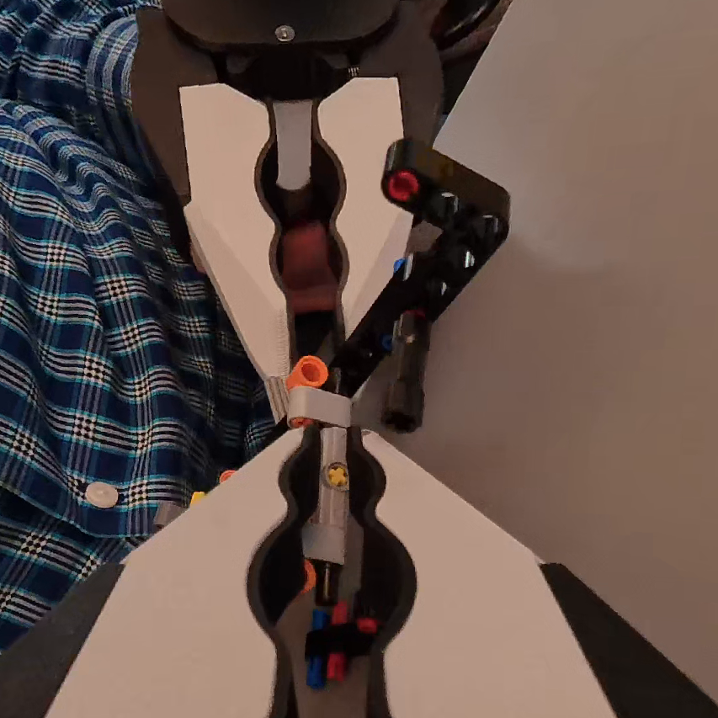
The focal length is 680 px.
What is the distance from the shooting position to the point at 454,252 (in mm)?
128

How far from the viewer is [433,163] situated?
0.118m

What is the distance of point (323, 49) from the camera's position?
8.87 inches

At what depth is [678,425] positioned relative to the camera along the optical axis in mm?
166

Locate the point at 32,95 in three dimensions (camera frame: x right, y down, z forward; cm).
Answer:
(-15.2, -11.6, 34.1)

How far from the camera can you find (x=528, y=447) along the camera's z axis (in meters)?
0.192

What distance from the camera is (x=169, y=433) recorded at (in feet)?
0.776

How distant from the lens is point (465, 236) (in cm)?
12.4

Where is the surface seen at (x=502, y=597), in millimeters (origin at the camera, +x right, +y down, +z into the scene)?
(19, 32, 86)

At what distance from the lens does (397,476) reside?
11.3 centimetres

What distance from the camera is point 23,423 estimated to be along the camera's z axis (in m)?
0.210

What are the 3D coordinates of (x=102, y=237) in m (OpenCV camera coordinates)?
(-0.099, -0.042, 0.270)
